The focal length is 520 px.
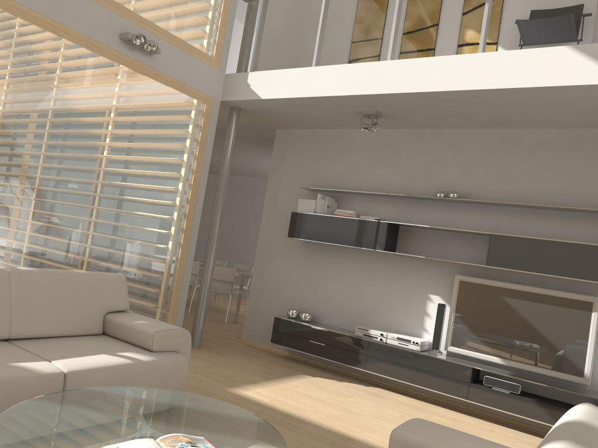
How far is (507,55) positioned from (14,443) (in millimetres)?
3964

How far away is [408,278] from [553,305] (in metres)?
1.38

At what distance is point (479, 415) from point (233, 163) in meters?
6.70

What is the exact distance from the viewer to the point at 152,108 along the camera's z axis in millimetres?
4895

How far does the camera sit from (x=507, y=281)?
480cm

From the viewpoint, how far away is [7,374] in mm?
2494

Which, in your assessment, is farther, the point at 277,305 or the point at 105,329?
the point at 277,305

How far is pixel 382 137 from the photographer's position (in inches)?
225

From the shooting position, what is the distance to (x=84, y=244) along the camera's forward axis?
4.46 m

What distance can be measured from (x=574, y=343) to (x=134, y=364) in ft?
11.6

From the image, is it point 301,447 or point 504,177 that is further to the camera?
point 504,177

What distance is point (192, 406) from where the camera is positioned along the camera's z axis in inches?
102

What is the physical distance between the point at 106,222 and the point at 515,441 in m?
3.89

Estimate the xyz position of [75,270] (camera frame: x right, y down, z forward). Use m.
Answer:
(-1.54, 0.32, 3.57)

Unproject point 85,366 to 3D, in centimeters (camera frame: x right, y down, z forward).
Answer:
(-117, 78, 285)

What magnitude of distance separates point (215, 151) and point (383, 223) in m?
4.55

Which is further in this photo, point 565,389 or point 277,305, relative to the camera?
point 277,305

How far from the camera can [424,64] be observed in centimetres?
435

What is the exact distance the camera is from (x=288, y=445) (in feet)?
10.7

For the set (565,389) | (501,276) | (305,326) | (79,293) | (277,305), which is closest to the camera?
(79,293)

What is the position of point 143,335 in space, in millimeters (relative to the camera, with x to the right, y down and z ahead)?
(-1015, 732, 3389)

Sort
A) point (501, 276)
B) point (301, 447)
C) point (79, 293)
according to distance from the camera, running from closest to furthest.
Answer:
1. point (301, 447)
2. point (79, 293)
3. point (501, 276)

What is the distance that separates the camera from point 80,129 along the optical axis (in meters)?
4.32
